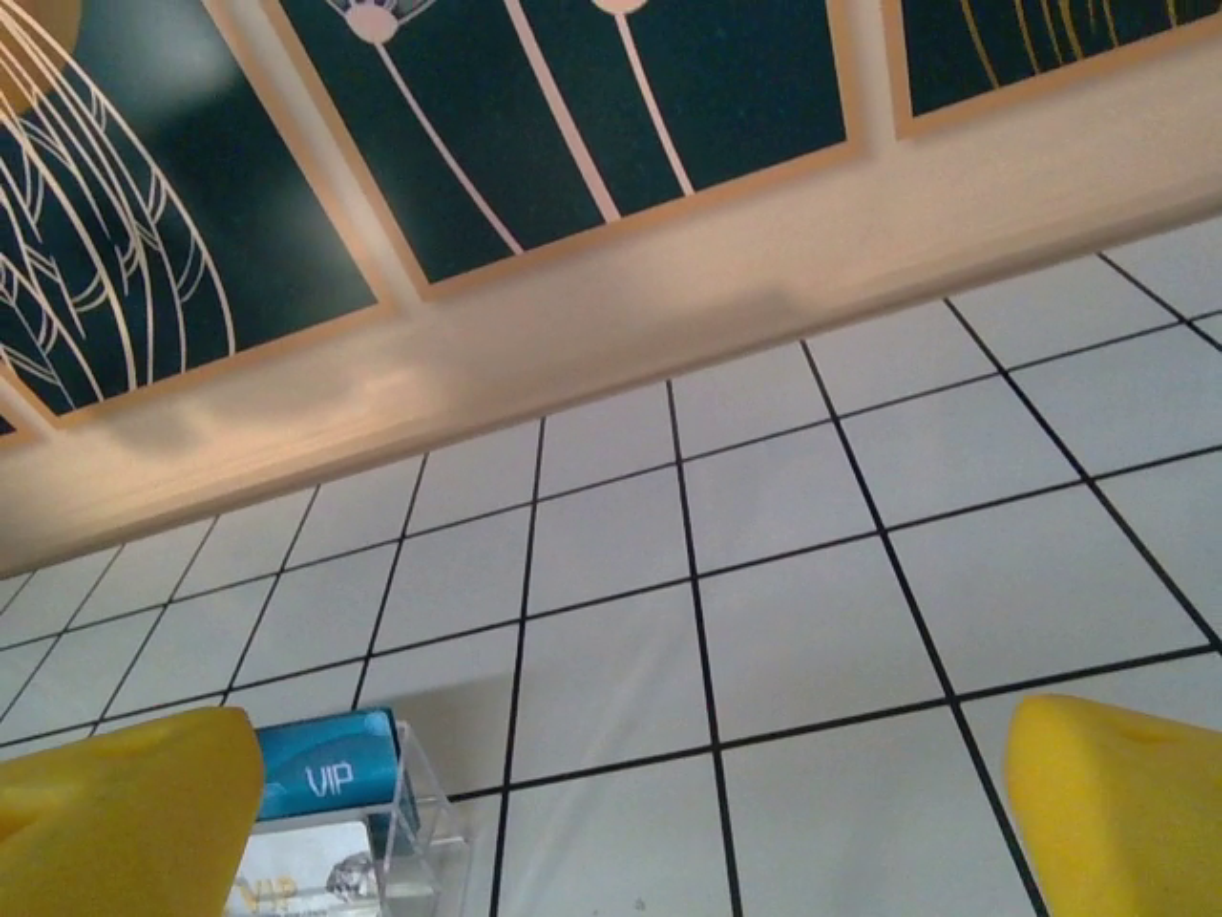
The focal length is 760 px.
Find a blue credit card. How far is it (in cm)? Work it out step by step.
Position in the image: (329, 763)
Edge pixels: (319, 718), (332, 811)
Apparent span = sqrt((332 - 319)^2 + (811 - 718)^2) = 94 px
Actual span: about 3.8 cm
Distance from the camera = focal length * actual span / apparent span = 760 * 3.8 / 94 = 30.7 cm
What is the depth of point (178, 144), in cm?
49.3
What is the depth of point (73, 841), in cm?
6.4
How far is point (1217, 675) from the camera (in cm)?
27.9
